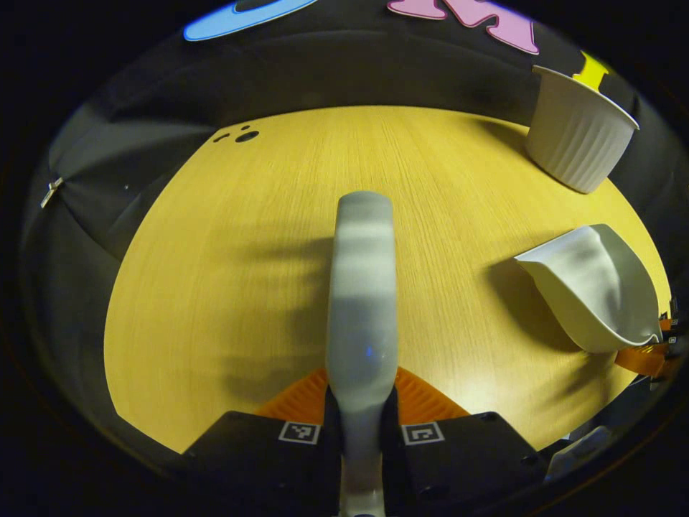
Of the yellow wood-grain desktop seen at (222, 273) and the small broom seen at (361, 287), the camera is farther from the yellow wood-grain desktop.
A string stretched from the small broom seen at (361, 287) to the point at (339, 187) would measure 18.3 centimeters.
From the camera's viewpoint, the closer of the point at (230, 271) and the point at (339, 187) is the point at (230, 271).
